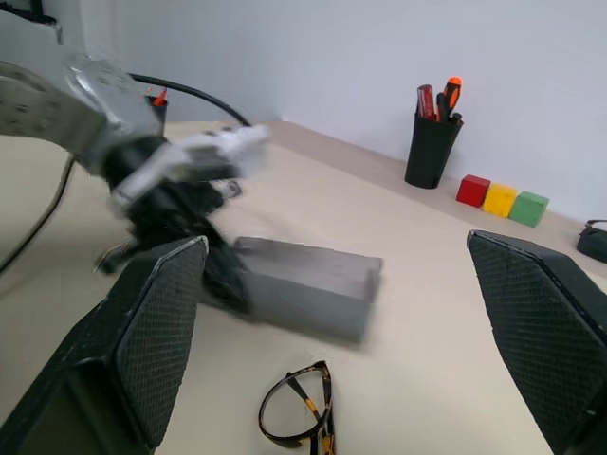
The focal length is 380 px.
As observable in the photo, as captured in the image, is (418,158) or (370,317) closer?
(370,317)

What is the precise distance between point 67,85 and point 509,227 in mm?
575

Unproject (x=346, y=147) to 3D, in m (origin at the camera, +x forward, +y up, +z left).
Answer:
(0.826, 0.171, -0.101)

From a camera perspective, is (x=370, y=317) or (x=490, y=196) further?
(x=490, y=196)

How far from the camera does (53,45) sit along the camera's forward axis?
233 mm

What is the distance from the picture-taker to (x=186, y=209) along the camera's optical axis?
263 mm

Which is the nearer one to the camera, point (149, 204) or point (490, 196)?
point (149, 204)

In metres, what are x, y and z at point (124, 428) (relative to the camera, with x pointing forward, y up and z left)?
(0.063, -0.034, 0.029)

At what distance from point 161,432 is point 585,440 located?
0.241ft

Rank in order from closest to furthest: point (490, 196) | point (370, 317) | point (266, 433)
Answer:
point (266, 433)
point (370, 317)
point (490, 196)

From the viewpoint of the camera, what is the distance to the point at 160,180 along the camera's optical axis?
255 millimetres

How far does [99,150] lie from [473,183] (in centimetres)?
55.5

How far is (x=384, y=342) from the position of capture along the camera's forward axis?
0.292 meters

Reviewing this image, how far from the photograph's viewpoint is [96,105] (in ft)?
0.788

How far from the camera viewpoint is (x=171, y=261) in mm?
79

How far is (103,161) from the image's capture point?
0.859 feet

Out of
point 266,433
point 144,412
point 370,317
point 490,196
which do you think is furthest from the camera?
point 490,196

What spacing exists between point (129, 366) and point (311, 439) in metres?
0.183

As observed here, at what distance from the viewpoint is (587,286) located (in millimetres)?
67

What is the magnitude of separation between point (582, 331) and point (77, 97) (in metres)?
0.269

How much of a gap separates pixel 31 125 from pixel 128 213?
0.078 metres

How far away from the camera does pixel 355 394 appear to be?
9.71 inches

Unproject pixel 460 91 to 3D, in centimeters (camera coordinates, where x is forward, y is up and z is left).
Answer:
(65.3, 23.3, -27.8)
